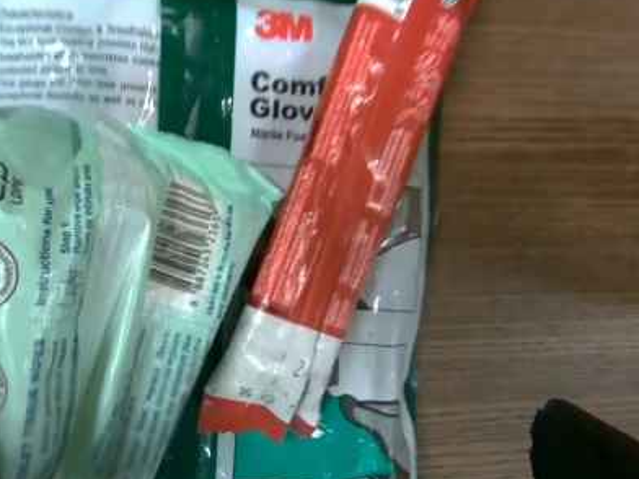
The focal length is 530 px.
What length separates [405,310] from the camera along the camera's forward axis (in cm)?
15.5

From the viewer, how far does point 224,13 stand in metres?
0.145

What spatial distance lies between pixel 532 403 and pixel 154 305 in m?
0.126

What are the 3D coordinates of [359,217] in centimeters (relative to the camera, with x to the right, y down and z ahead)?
(1.0, -0.6, 13.8)

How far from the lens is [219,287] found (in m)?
0.118

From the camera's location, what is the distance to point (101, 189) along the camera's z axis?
104mm

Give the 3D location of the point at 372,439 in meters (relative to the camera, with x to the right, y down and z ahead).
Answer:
(0.014, 0.056, 0.149)

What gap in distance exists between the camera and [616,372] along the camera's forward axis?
18.1 centimetres

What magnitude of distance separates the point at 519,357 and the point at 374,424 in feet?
0.181

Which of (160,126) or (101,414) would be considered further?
(160,126)

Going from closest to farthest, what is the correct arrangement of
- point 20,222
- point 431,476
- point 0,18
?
point 20,222, point 0,18, point 431,476

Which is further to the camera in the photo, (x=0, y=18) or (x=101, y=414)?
(x=0, y=18)

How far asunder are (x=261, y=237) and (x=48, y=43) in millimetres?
79

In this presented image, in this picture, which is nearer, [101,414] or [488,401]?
[101,414]

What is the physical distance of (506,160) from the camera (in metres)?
0.176

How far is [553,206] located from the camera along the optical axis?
0.178 metres

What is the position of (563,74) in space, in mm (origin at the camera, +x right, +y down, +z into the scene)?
(79, -54, 181)

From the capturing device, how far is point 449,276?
170mm

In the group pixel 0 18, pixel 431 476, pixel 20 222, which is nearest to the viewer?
pixel 20 222

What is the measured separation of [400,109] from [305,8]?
0.041m

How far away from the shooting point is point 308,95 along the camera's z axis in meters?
0.148

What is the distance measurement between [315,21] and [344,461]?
0.123 meters

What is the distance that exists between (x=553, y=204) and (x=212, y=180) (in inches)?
4.48
